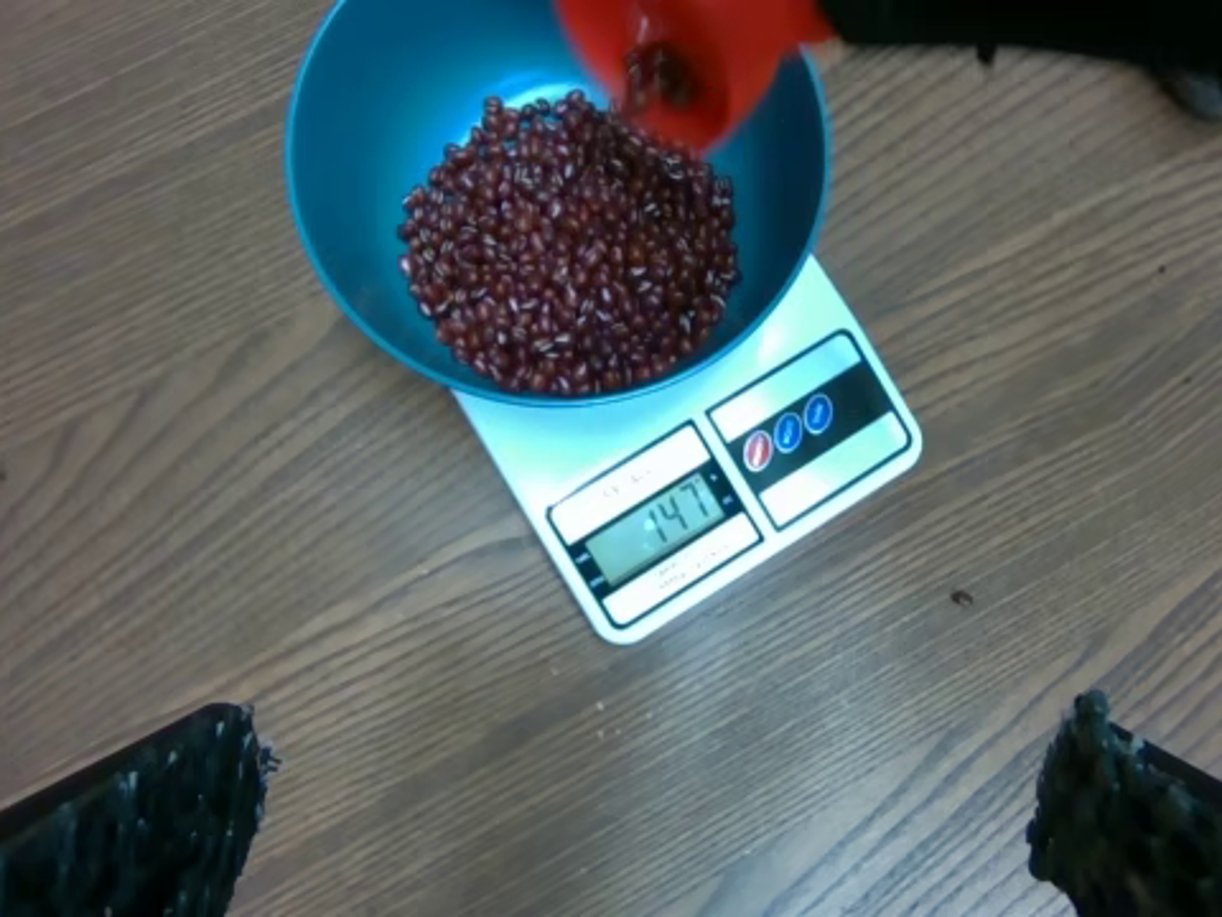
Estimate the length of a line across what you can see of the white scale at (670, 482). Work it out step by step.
Real size ~ 15.1 cm
Edge pixels: (533, 527), (862, 333)
Apparent size = sqrt((862 - 533)**2 + (527 - 333)**2) = 382 px
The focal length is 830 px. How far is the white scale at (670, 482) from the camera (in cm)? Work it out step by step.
Distance = focal length * real size / apparent size = 830 * 15.1 / 382 = 32.8 cm
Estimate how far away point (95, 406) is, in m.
0.334
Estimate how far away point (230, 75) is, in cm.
36.0
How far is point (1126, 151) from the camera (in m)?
0.377
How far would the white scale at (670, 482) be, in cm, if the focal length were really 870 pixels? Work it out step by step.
Distance = focal length * real size / apparent size = 870 * 15.1 / 382 = 34.4 cm
